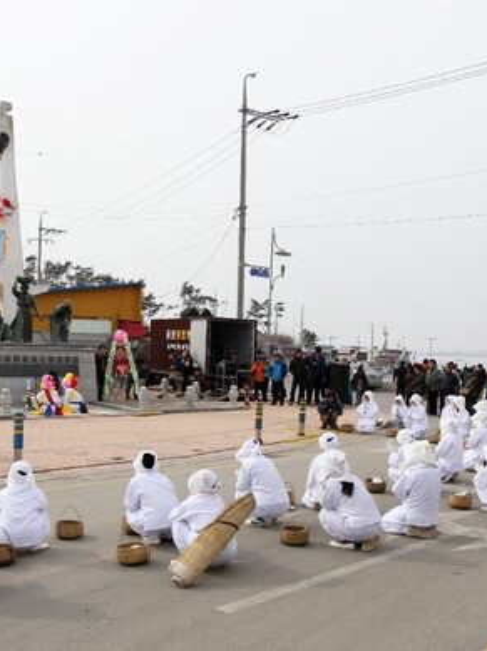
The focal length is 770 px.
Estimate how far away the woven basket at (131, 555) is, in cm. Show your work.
Edges: (115, 553), (150, 553)
True size: about 33.5 cm
Apparent size = 150 - 115 = 35 px
Depth = focal length * true size / apparent size = 770 * 33.5 / 35 = 737.0 cm
